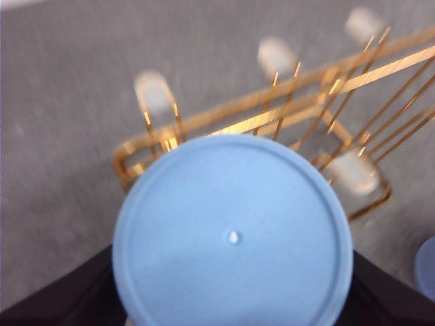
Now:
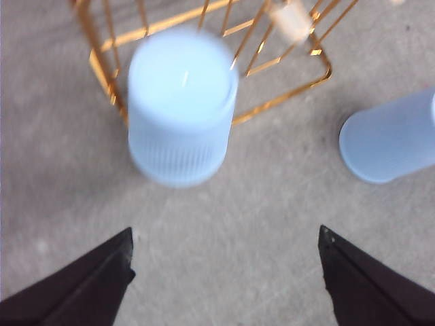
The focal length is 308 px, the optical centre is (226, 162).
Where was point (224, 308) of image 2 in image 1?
out of view
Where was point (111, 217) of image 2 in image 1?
out of view
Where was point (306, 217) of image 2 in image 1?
out of view
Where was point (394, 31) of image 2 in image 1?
out of view
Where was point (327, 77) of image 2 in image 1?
[386, 199]
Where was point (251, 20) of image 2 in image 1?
[297, 145]
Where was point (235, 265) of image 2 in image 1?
out of view
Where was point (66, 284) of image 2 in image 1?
on the gripper
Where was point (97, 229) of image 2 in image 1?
out of view
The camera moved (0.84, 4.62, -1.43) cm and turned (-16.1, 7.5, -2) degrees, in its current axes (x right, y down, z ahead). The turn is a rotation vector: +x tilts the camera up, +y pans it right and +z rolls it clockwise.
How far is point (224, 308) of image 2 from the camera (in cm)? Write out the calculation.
In image 1: out of view, so can't triangulate
Depth ≈ 28.5 cm
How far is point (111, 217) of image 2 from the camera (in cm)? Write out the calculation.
In image 1: out of view, so can't triangulate
Depth ≈ 28.3 cm
